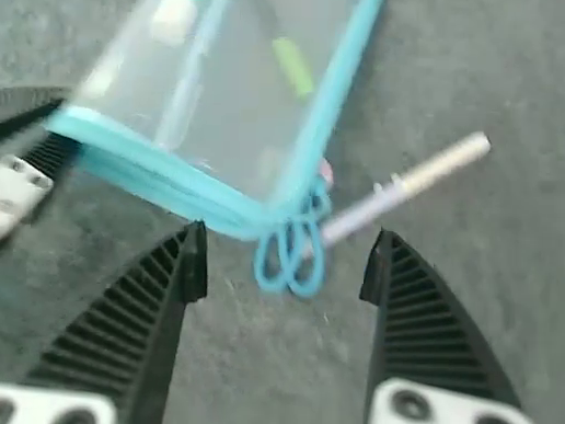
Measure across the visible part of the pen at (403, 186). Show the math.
True size ≈ 12.7 cm
Endpoints: (321, 235), (487, 137)
Size in the image = √((487 - 321)² + (235 - 137)²) = 193 px
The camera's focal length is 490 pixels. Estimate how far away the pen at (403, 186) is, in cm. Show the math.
Depth = focal length · true size / size in the image = 490 · 12.7 / 193 = 32.2 cm
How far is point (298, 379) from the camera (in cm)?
29.8
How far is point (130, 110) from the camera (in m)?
0.290
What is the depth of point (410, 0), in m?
0.335
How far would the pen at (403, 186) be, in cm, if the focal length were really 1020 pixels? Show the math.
Depth = focal length · true size / size in the image = 1020 · 12.7 / 193 = 67.1 cm
